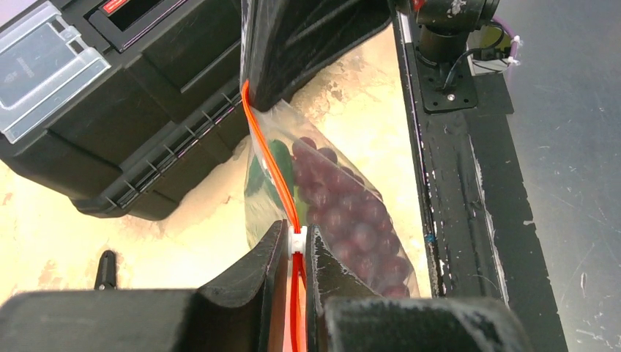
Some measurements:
range offset pixel <140, 182> behind pixel <263, 304>:
275 millimetres
more remote of pixel <357, 83> and pixel <597, 210>:
pixel <357, 83>
pixel <596, 248> camera range:
341 millimetres
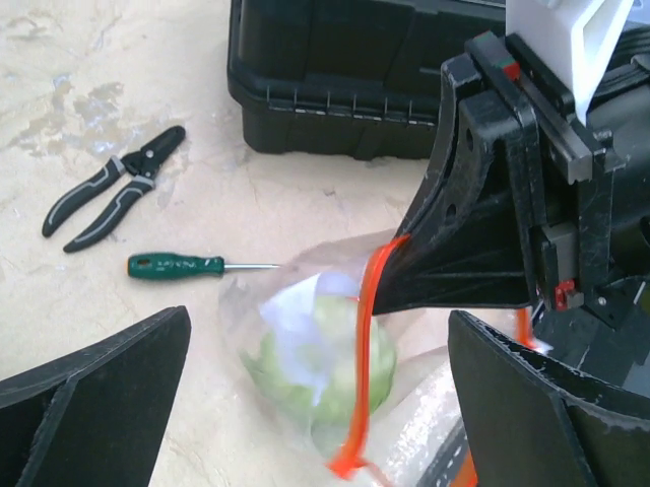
range offset pixel <168, 161> behind pixel <427, 187>:
291 millimetres
more remote of pixel <265, 417> and pixel <564, 137>:
pixel <265, 417>
pixel <643, 228> camera range:
446 millimetres
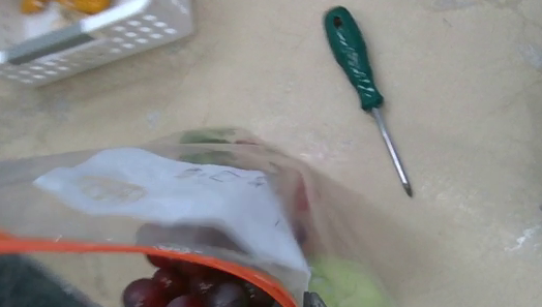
range offset pixel <384, 96> behind pixel <537, 169>:
48 millimetres
more remote of pixel <458, 156> and pixel <312, 74>:
pixel <312, 74>
pixel <142, 1> camera range:
353 millimetres
